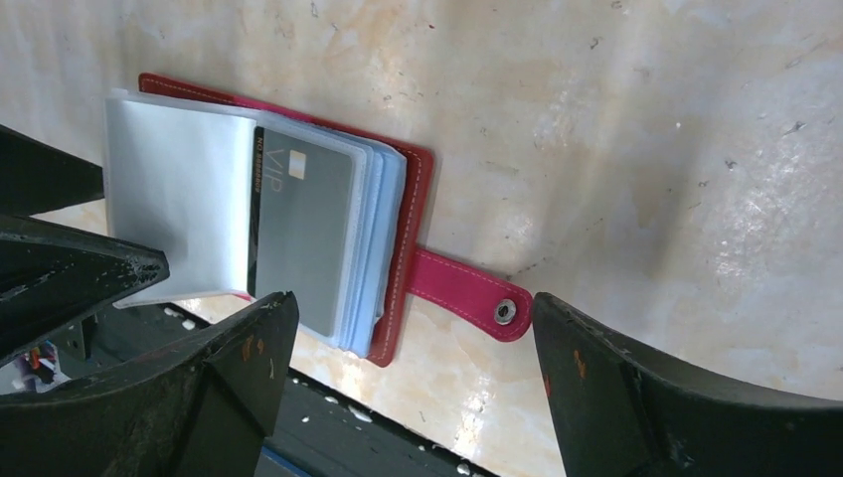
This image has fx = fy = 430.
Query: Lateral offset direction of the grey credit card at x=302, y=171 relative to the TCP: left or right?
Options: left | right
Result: left
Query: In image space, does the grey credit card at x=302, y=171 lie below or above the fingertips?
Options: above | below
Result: above
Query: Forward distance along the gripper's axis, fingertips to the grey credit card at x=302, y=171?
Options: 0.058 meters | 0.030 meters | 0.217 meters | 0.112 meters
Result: 0.058 meters
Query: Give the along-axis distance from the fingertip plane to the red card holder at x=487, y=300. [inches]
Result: 0.5 inches
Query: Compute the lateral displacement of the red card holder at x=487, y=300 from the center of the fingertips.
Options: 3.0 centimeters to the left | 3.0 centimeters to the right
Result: 3.0 centimeters to the right
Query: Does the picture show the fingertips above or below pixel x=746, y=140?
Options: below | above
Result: below
